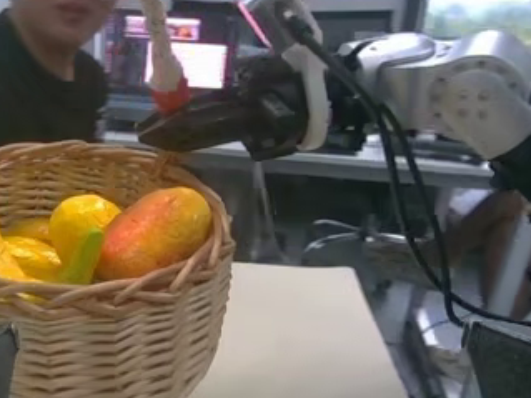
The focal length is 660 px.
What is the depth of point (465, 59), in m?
0.369
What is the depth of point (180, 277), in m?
0.314
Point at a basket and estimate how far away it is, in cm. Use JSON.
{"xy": [114, 352], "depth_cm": 30.5}
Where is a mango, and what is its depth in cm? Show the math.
Position in the image: (162, 228)
Edges: (102, 250), (210, 210)
Size in the image = sqrt((210 - 102)^2 + (250 - 210)^2) = 115 px
Real size: about 6.4 cm
Depth = focal length * real size / size in the image = 660 * 6.4 / 115 = 36.7 cm
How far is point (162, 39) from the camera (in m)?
0.349
